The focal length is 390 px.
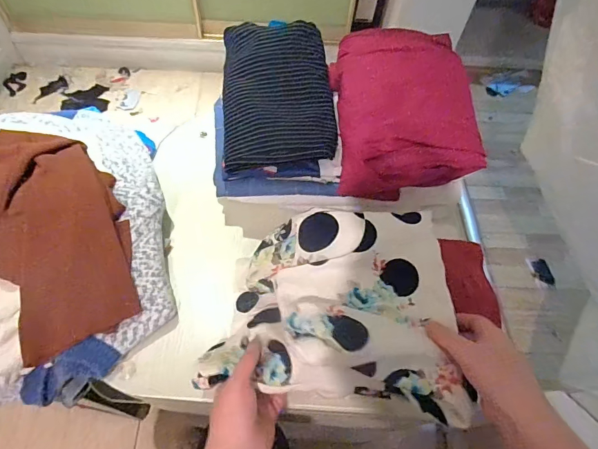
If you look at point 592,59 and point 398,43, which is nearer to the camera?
point 398,43

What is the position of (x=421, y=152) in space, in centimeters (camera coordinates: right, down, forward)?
(16.4, -9.6, 52.4)

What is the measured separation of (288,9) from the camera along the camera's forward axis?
140.7 cm

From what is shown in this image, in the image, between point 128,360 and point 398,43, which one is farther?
point 398,43

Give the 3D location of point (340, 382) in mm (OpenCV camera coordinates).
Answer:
(45, 173, 430)

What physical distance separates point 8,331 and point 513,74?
69.93 inches

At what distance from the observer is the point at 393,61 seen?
57.3cm

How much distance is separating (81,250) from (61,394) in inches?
8.44

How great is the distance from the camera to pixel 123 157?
2.155 feet

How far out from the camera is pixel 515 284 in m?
1.194

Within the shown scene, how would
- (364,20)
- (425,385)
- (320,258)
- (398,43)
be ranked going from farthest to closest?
(364,20)
(398,43)
(320,258)
(425,385)

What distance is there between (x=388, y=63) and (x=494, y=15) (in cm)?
122.5

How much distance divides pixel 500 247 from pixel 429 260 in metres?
0.922

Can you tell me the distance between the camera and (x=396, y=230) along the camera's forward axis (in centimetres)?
47.2

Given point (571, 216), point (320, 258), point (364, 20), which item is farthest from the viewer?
point (364, 20)

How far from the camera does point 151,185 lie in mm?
588

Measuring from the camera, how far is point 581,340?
0.783 metres

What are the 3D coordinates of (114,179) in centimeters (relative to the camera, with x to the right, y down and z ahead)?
(-29.3, -7.1, 62.5)

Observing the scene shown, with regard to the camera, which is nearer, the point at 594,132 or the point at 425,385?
the point at 425,385

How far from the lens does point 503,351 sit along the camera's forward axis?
380mm

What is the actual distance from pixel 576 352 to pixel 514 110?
3.513ft

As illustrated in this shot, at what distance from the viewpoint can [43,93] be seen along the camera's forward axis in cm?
150.9
